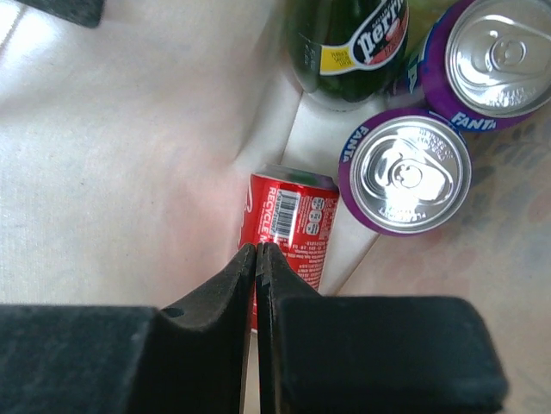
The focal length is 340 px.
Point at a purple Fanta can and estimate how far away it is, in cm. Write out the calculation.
Location: (405, 166)
Endpoints: (338, 172), (471, 172)
Size in the image = 471 - 338 = 133 px
True size ~ 6.1 cm
Depth = focal length * true size / size in the image = 340 * 6.1 / 133 = 15.6 cm
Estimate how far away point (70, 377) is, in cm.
2.9
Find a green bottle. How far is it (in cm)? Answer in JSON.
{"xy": [347, 45], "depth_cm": 15.0}
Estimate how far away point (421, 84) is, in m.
0.170
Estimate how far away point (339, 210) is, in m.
0.275
